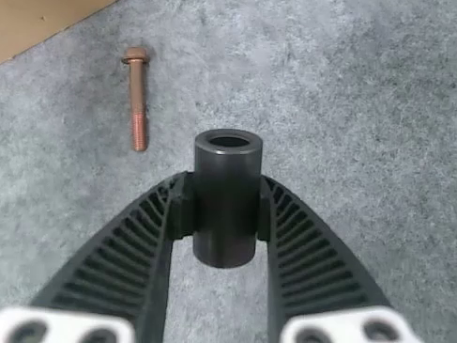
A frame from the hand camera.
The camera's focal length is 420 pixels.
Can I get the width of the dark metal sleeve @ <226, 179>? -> The span of the dark metal sleeve @ <226, 179> from edge to edge is 1.9 centimetres.
